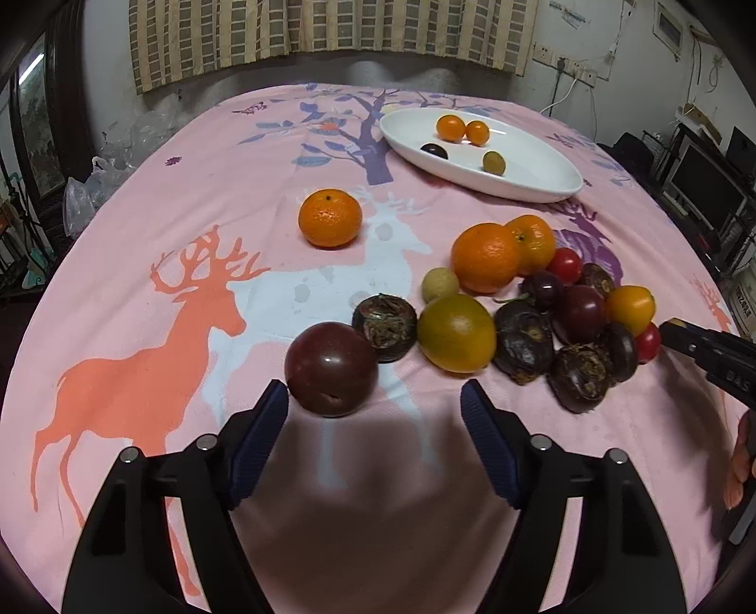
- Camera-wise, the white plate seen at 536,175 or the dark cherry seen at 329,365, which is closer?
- The dark cherry is nearer.
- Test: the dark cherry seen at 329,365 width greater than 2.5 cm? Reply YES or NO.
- YES
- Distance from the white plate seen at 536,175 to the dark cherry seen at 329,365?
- Best guess: 0.351 m.
